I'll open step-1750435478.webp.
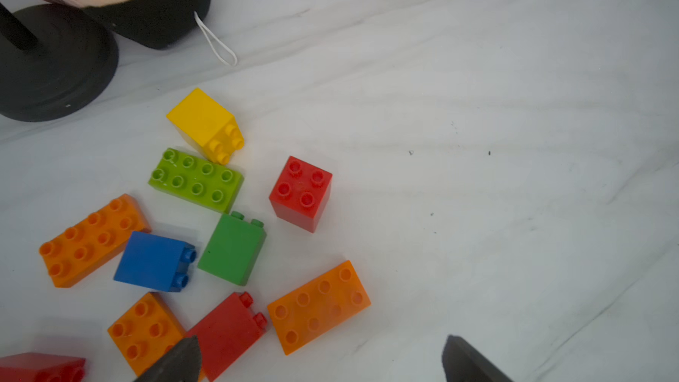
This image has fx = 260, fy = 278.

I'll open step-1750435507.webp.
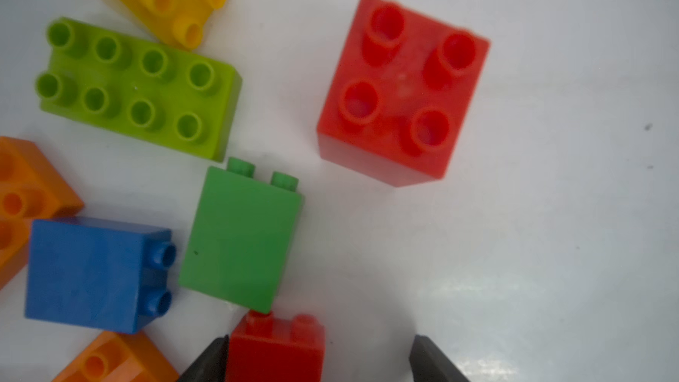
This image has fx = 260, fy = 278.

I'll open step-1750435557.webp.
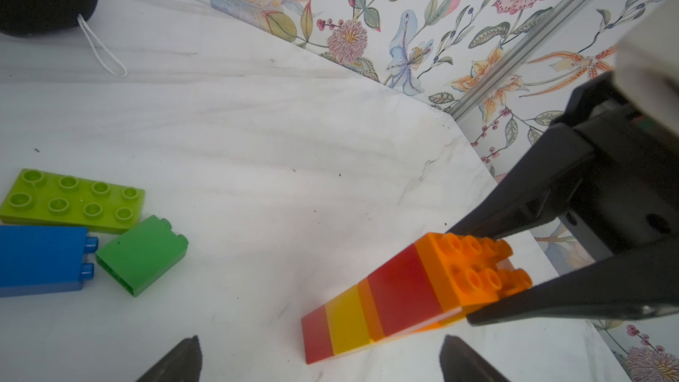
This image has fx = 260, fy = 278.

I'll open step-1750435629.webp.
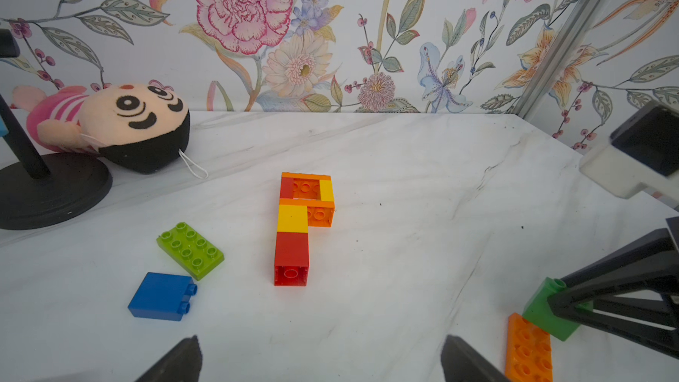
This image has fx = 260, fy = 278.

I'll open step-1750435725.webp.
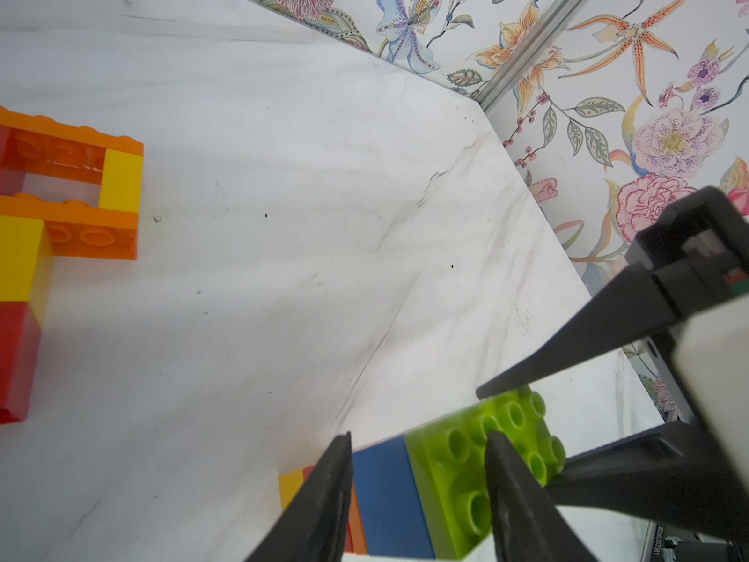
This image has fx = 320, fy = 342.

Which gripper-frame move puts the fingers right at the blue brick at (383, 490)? Left by 0.012 m, down by 0.016 m, back by 0.001 m.
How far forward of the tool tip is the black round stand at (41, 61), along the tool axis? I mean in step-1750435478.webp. 0.176 m.
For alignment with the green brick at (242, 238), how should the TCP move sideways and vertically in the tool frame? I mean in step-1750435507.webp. Left by 0.026 m, up by 0.043 m.
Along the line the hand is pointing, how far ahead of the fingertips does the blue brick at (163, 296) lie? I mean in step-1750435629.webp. 0.096 m.
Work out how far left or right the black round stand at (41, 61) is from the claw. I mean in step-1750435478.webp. Left by 0.232 m.
